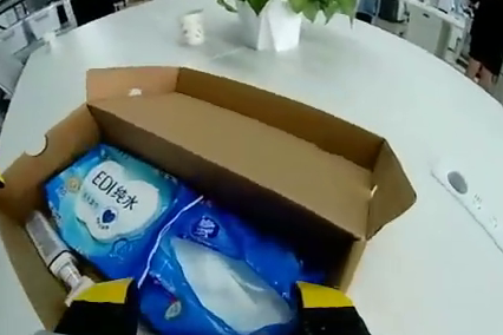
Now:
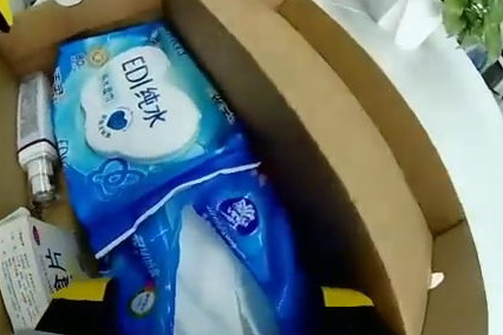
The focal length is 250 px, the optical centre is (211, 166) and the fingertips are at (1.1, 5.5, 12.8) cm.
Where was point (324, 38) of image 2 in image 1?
[216, 93]
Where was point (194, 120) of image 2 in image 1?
[155, 194]
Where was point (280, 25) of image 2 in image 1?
[181, 101]
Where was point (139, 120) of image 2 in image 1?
[122, 210]
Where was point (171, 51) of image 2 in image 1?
[119, 158]
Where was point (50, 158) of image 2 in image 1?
[73, 261]
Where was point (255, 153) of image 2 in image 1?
[197, 191]
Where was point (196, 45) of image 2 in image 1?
[133, 146]
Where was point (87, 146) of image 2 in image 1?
[96, 241]
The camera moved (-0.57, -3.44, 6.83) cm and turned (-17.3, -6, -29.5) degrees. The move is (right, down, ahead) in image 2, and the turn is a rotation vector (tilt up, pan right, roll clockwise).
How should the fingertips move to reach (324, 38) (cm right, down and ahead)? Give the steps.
Match in image 1: (216, 93)
Lens distortion: too large to triangulate
Estimated depth ≈ 20.2 cm
Right of the camera ≈ 10.9 cm
Down from the camera ≈ -12.5 cm
From the fingertips = (right, down, depth) - fingertips = (10.9, -12.5, 20.2) - (1.1, 5.5, 12.8) = (9.8, -18.0, 7.4) cm
Between the fingers? no
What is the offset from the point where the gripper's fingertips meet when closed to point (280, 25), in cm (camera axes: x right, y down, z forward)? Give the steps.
Match in image 1: (181, 101)
Lens distortion: too large to triangulate
Estimated depth ≈ 19.3 cm
Right of the camera ≈ 6.2 cm
Down from the camera ≈ -12.7 cm
From the fingertips = (right, down, depth) - fingertips = (6.2, -12.7, 19.3) - (1.1, 5.5, 12.8) = (5.1, -18.2, 6.5) cm
Between the fingers? no
